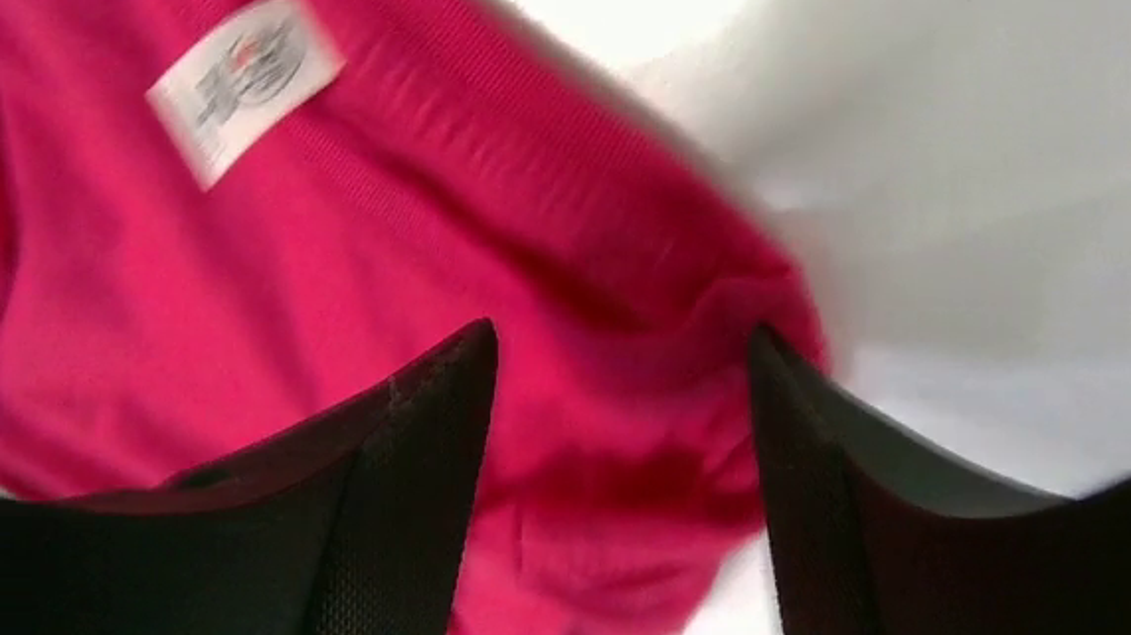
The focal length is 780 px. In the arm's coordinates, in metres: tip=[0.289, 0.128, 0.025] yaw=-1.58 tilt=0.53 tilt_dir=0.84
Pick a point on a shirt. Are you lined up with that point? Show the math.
Shirt: at (297, 287)
Spot straight below the gripper: (641, 314)
Error right in the picture: about -0.092 m
Error up in the picture: about -0.016 m (measured parallel to the ground, though from here the point appears above the landing spot)
Picture right, in the arm's axes = (cos(yaw), sin(yaw)) = (cos(-1.58), sin(-1.58)) = (-0.009, -1.000)
Picture up, in the arm's axes = (-sin(yaw), cos(yaw)) = (1.000, -0.009)
Move = error right * picture right + error up * picture up = -0.092 * (-0.009, -1.000) + (-0.016) * (1.000, -0.009) = (-0.015, 0.092) m
New position = tip + move = (0.289, 0.128) + (-0.015, 0.092) = (0.274, 0.220) m
Distance to move = sqrt((-0.015)^2 + 0.092^2) = 0.093 m
Lined up (within 0.02 m)? 0.093 >= 0.02, so no
